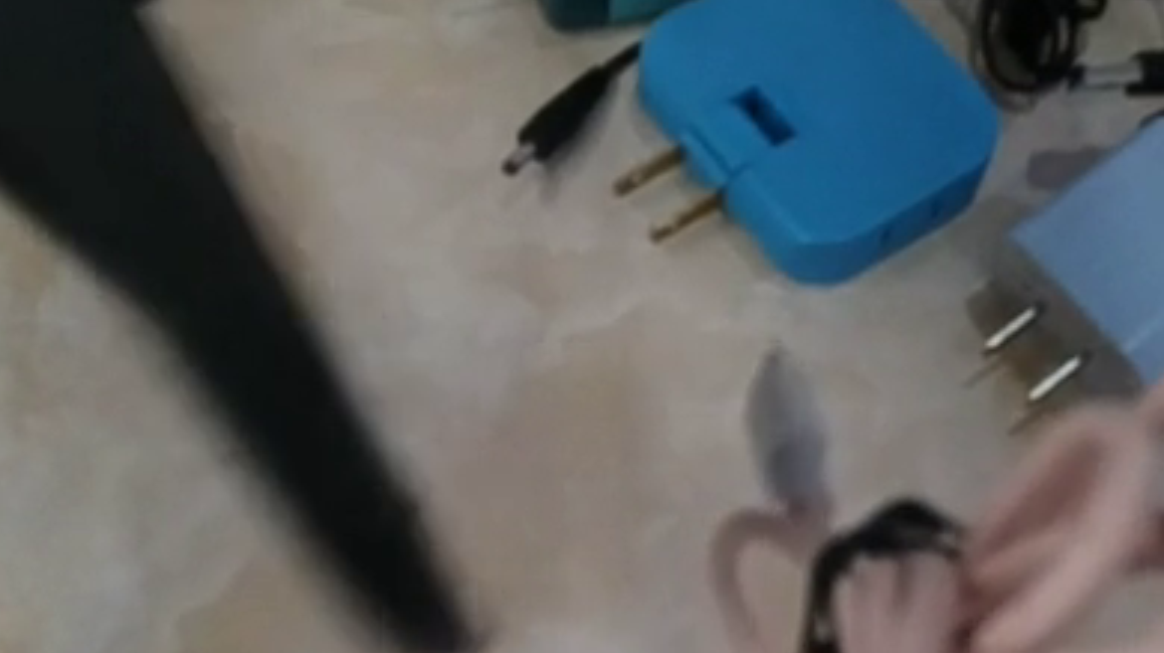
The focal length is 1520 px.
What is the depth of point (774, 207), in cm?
28.5
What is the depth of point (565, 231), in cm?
29.5
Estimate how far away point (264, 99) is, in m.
0.299
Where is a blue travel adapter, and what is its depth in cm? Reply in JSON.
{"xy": [807, 99], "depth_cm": 29.5}
